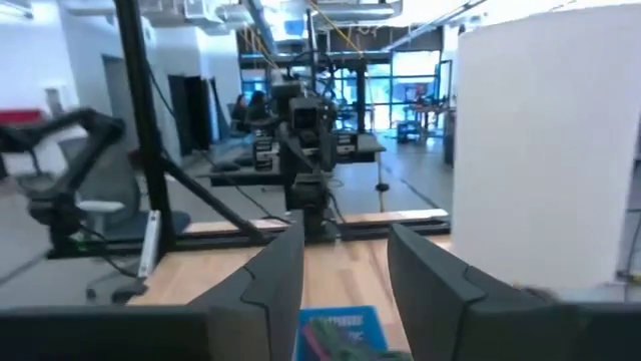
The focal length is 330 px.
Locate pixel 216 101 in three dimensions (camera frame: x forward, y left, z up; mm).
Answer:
(5349, 1661, 1341)

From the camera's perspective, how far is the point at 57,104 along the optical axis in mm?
4543

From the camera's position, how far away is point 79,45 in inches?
182.56

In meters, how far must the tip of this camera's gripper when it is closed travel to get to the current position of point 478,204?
0.271

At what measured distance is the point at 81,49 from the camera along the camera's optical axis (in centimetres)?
466.9

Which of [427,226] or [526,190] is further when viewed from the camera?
[427,226]

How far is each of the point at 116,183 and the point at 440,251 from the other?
8.235 ft

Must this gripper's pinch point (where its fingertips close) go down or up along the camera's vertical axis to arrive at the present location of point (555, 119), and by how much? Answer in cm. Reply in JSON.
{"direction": "up", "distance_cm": 7.3}

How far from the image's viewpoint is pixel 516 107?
29.1cm

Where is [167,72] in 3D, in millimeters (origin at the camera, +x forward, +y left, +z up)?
(5135, 2382, 1755)

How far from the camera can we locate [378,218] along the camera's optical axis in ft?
3.029

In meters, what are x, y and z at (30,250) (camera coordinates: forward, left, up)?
(2.855, 2.551, -0.596)

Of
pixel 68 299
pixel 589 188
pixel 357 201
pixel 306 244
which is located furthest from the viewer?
pixel 357 201

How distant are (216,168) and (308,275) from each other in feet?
2.740

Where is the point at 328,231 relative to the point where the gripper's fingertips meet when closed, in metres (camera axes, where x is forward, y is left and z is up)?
(0.708, -0.016, -0.102)

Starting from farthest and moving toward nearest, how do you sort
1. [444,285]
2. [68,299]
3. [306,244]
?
[68,299] → [306,244] → [444,285]

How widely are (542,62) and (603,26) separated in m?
0.043

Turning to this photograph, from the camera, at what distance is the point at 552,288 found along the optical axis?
300 millimetres

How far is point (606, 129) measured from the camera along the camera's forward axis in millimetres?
268

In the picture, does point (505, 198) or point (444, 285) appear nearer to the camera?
point (444, 285)

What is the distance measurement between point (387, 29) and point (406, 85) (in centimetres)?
95.7

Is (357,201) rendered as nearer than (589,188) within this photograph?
No

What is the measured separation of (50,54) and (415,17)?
535.2 cm

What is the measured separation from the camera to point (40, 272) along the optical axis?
2465mm

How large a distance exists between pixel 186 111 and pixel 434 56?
162.11 inches

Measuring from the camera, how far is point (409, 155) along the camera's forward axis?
17.274 ft

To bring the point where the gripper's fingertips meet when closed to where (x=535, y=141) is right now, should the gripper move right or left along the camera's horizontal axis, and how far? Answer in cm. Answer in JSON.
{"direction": "right", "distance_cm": 18.4}
